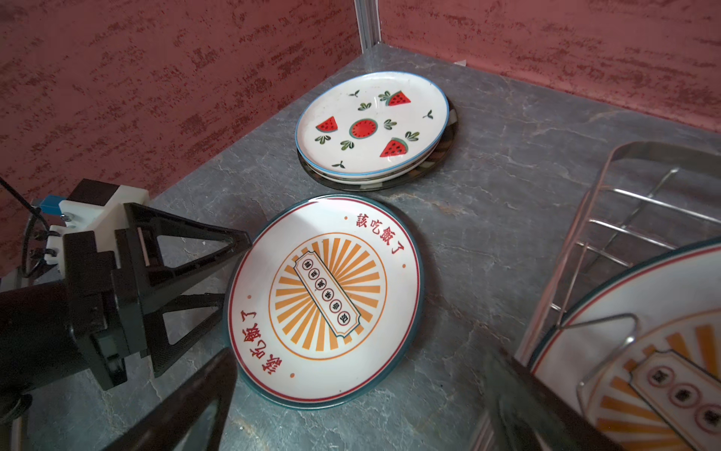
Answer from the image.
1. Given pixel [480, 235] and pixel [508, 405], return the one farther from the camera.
pixel [480, 235]
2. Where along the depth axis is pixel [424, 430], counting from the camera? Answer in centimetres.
about 19.0 centimetres
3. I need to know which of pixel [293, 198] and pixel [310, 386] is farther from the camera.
pixel [293, 198]
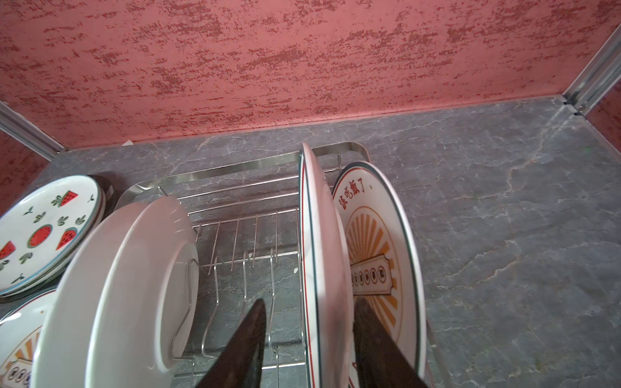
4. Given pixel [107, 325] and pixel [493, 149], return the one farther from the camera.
pixel [493, 149]
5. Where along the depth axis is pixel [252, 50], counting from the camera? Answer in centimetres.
about 37.3 centimetres
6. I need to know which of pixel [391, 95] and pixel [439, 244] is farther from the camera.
pixel [391, 95]
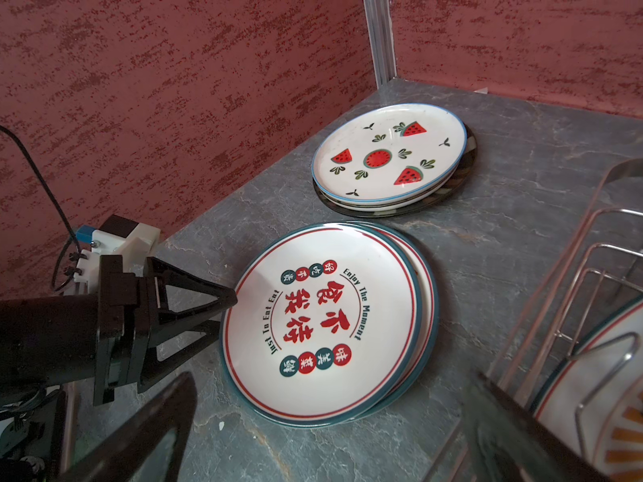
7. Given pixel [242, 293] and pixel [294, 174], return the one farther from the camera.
pixel [294, 174]
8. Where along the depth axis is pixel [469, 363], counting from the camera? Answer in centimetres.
about 22.4 centimetres
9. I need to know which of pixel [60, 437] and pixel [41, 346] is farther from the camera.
pixel [60, 437]
